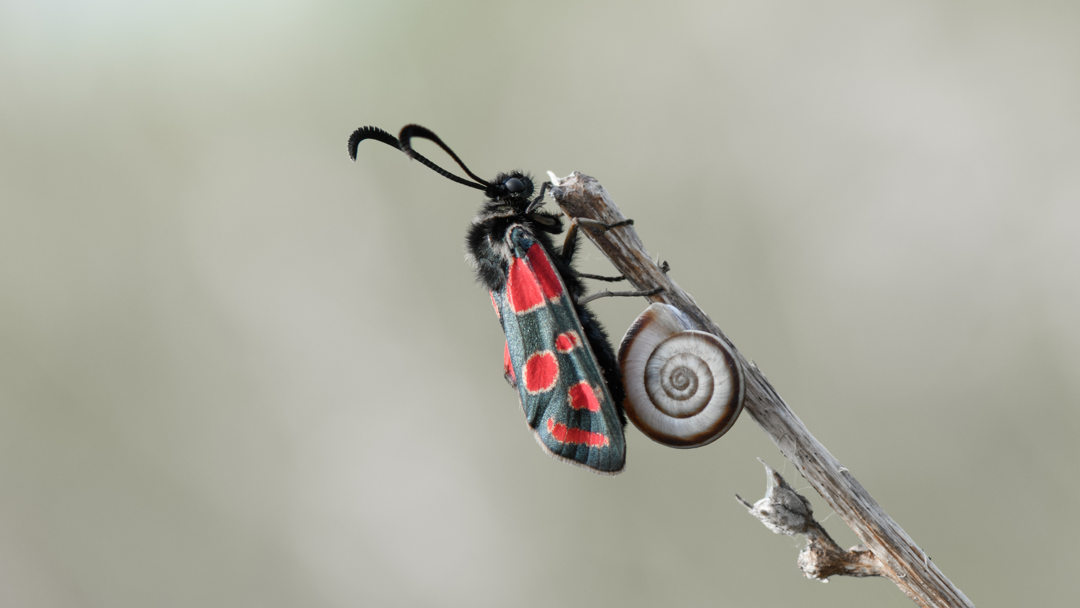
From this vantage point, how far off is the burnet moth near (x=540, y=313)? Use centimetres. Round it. about 6 centimetres
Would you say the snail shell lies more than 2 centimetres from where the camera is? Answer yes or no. yes
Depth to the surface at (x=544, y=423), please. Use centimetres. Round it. about 6 centimetres
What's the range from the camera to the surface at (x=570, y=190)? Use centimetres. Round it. about 5 centimetres
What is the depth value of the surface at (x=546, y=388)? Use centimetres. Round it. about 6 centimetres
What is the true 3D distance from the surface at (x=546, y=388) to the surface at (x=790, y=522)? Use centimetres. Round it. about 2 centimetres
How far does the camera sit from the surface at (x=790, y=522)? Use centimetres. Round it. about 5 centimetres
